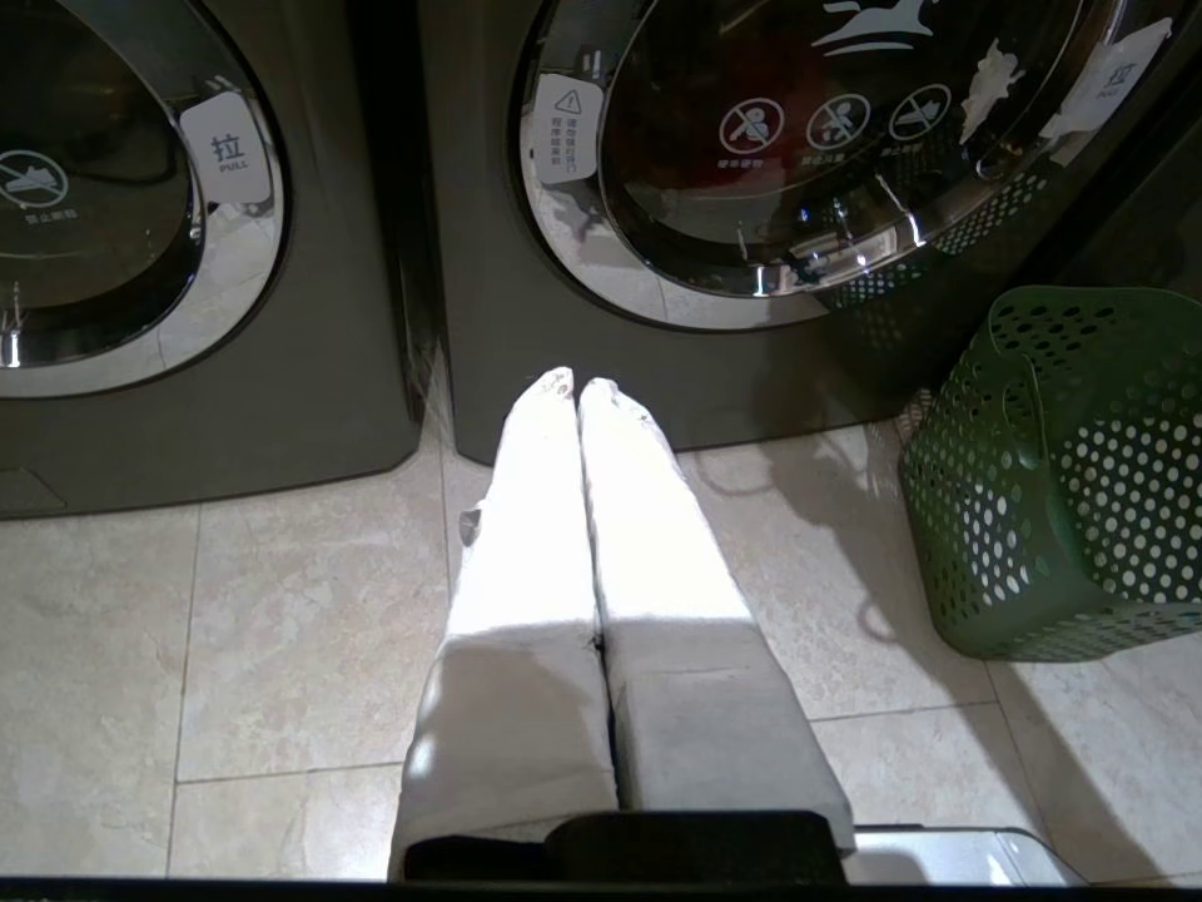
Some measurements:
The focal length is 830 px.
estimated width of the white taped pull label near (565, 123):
2 inches.
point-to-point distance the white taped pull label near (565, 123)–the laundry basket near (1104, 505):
34 inches.
